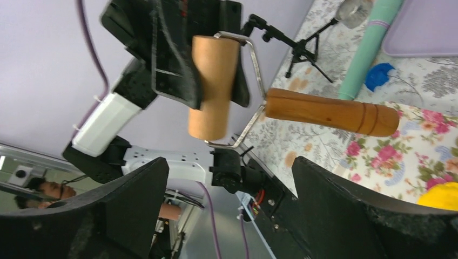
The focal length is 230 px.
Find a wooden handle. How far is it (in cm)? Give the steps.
Pixel: (215, 51)
Opposite edges: (207, 139), (216, 38)
Apparent size = √((216 − 207)² + (139 − 38)²) = 101 px
Real size ≈ 9.2 cm
Distance from the camera = focal length × real size ÷ apparent size = 230 × 9.2 ÷ 101 = 21.0 cm
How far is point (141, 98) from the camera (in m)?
0.367
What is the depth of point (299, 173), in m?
0.135
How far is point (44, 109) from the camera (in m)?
0.678
